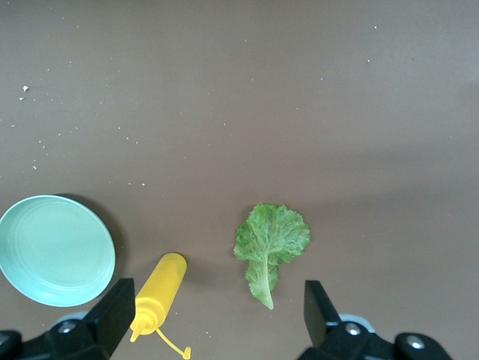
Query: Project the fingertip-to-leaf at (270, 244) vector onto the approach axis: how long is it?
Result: 295 mm
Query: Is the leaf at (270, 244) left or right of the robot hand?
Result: right
